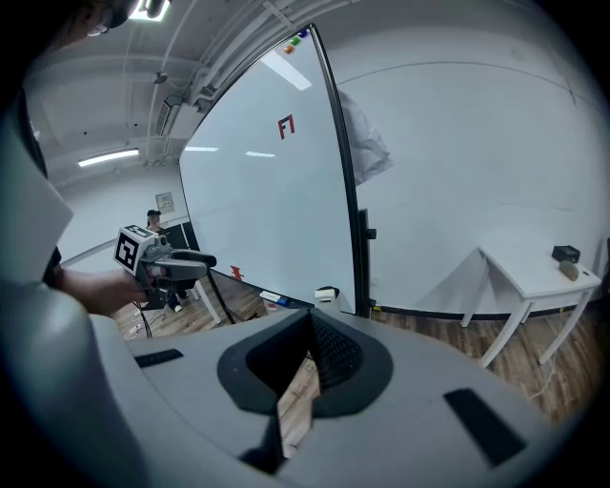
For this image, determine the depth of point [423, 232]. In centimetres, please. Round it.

92 cm

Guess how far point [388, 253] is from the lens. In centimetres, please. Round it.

111 cm

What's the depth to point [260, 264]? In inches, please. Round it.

23 in

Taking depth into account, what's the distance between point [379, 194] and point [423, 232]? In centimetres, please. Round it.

45 cm

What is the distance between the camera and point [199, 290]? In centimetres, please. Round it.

134 cm

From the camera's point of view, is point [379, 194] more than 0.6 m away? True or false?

true

